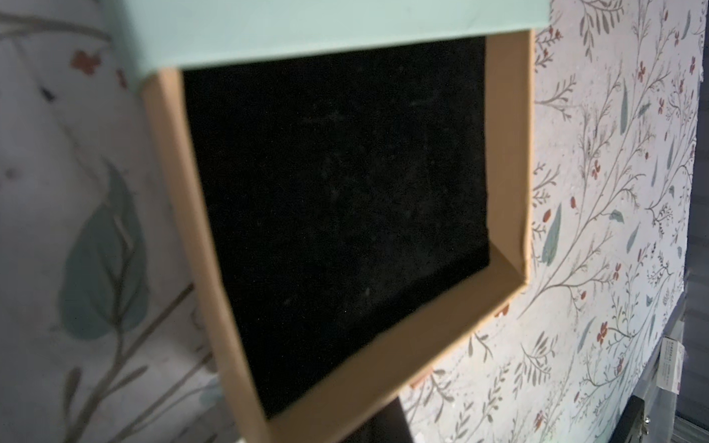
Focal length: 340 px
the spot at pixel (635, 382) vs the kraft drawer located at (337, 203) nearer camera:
kraft drawer located at (337, 203)
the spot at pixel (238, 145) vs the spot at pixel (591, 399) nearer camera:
spot at pixel (238, 145)
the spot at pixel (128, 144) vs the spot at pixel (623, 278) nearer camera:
spot at pixel (128, 144)
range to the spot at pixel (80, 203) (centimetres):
6.4
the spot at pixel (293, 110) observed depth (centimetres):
7.0
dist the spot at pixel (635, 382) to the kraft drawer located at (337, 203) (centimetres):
43.6
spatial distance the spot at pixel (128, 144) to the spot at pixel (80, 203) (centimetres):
1.3
